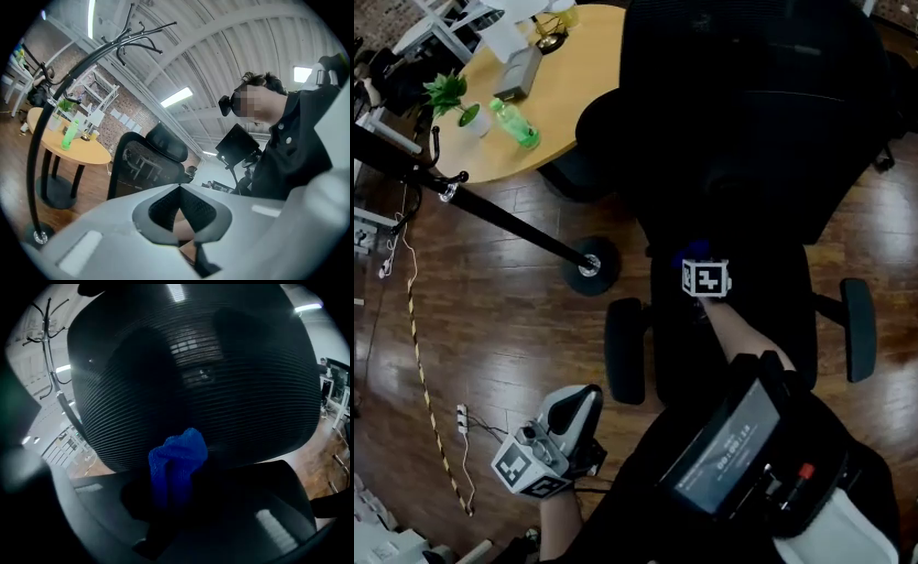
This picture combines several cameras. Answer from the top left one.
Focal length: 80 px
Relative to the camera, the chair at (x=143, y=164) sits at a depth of 0.4 m.
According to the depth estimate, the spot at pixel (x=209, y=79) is 1.5 m from the camera.
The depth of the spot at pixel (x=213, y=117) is 2.2 m.
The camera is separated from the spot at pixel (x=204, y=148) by 4.5 m.
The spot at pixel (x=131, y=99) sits 2.5 m from the camera.
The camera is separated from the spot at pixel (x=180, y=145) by 0.6 m.
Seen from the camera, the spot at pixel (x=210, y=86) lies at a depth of 1.6 m.
